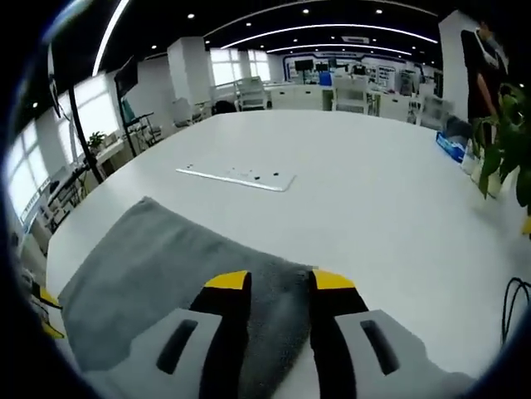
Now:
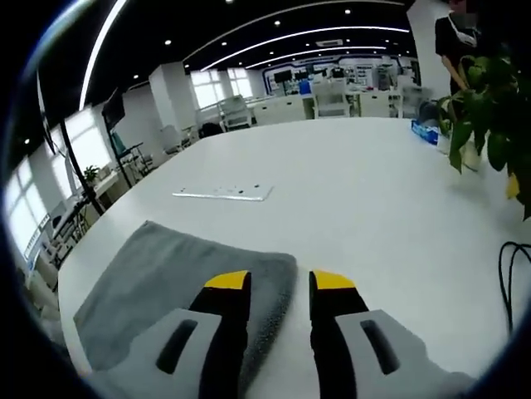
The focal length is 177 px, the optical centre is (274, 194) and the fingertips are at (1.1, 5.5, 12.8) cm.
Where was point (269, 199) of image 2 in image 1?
[289, 190]
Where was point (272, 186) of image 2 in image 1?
[294, 176]
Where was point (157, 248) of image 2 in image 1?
[155, 230]
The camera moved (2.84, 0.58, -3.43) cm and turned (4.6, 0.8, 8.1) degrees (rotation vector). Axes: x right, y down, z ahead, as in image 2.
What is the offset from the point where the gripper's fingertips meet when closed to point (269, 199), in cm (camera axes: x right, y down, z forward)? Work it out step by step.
Match in image 1: (289, 190)
Lens distortion: small
Without the rotation = (289, 190) rotated by (-4.6, -0.8, -8.1) degrees = (287, 202)
Disparity in x = 287 - 269 = 18 px
Pixels from centre = 287 - 274 = 13 px
Depth = (focal length · move right - pixels from centre · move ahead) / disparity = (177 · 2.84 - 13 · (-3.43)) / 18 = (502.68 - (-44.59)) / 18 = 547.27 / 18 = 30.4 cm
Right of the camera = (x - centre x) · depth / focal length = (269 - 274) · 30.4 / 177 = -0.9 cm
Down from the camera = (y - centre y) · depth / focal length = (199 - 194) · 30.4 / 177 = 0.9 cm
Offset = (right, down, depth) - fingertips = (-0.9, 0.9, 30.4) - (1.1, 5.5, 12.8) = (-2.0, -4.6, 17.6) cm
Between the fingers? no
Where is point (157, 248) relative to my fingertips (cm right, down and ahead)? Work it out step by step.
Match in image 1: (155, 230)
Lens distortion: too large to triangulate
Depth ≈ 25.9 cm
Right of the camera ≈ -21.3 cm
Down from the camera ≈ 9.8 cm
Offset = (right, down, depth) - fingertips = (-21.3, 9.8, 25.9) - (1.1, 5.5, 12.8) = (-22.4, 4.3, 13.1) cm
Between the fingers? no
